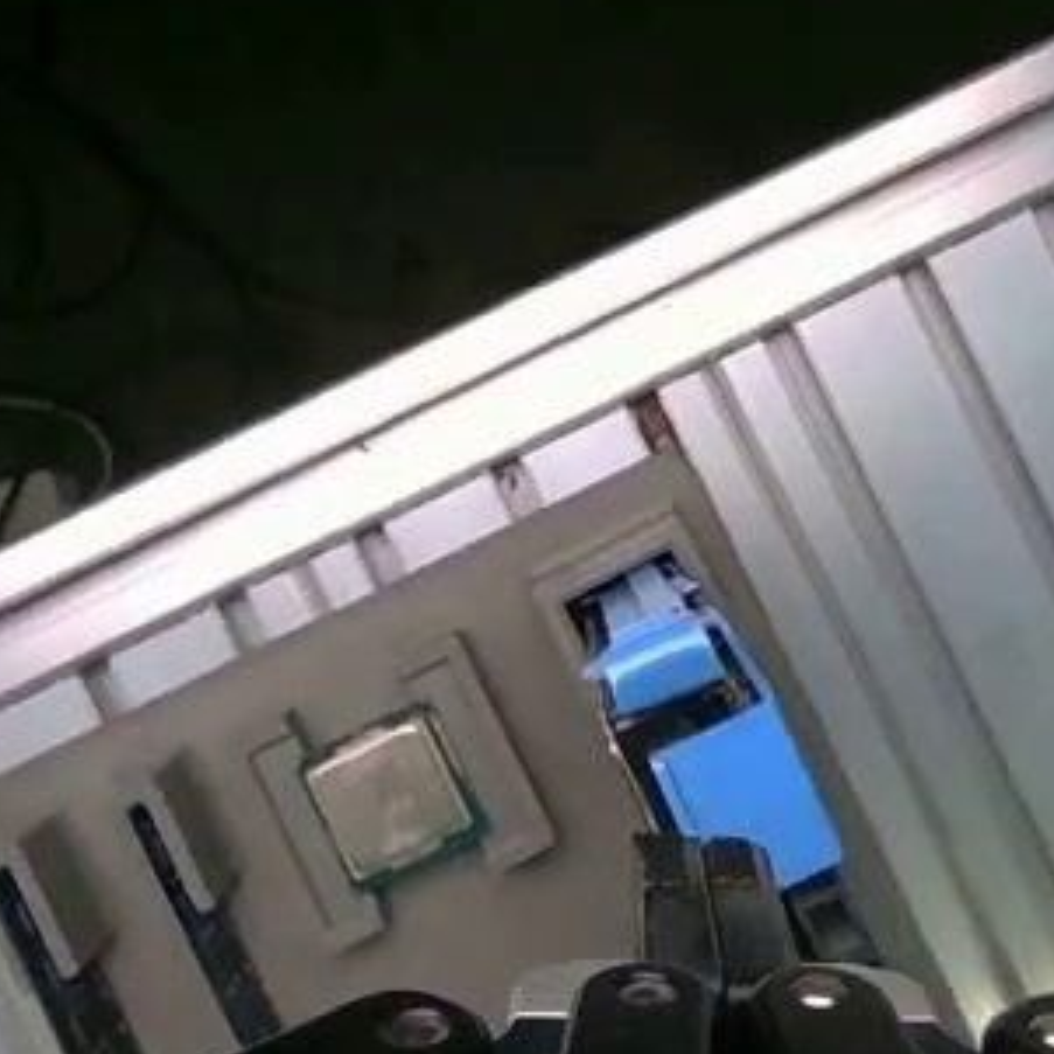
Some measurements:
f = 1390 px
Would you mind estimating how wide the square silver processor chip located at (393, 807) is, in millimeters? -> 34 millimeters
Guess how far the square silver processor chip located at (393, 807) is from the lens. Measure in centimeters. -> 34.3 centimeters
